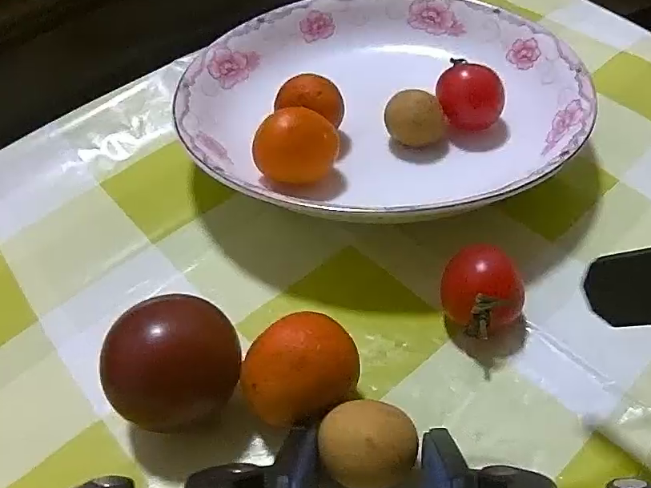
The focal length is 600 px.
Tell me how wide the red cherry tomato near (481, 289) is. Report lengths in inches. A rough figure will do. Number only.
1
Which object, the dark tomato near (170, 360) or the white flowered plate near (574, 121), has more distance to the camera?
white flowered plate
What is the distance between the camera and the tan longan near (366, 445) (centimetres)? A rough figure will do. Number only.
15
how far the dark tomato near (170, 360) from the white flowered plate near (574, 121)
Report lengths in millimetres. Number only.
176
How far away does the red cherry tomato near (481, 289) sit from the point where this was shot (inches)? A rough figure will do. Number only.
7
